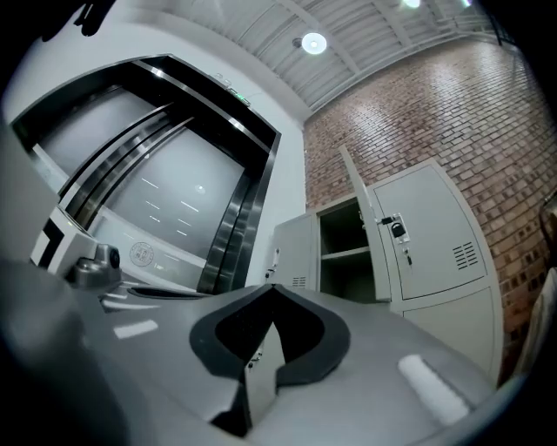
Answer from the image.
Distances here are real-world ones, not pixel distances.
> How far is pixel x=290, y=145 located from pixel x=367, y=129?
I'd say 106.1 centimetres.
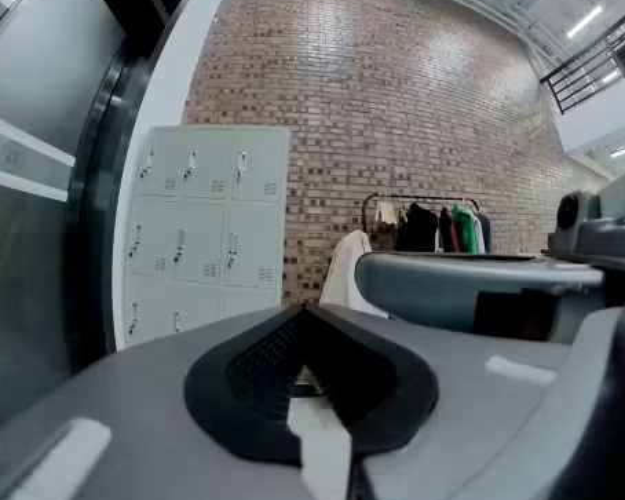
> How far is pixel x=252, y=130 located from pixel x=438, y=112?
I'd say 184.4 centimetres.
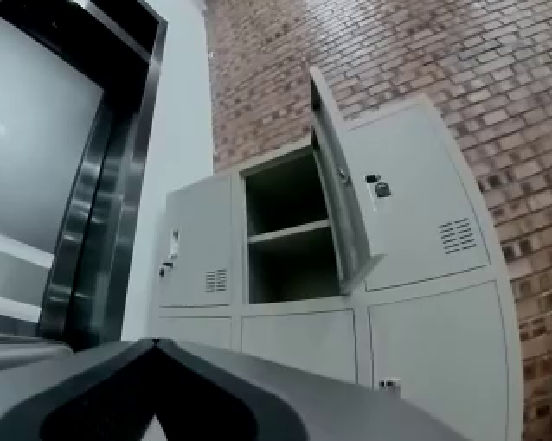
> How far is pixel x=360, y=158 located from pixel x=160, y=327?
I'd say 74.7 centimetres.
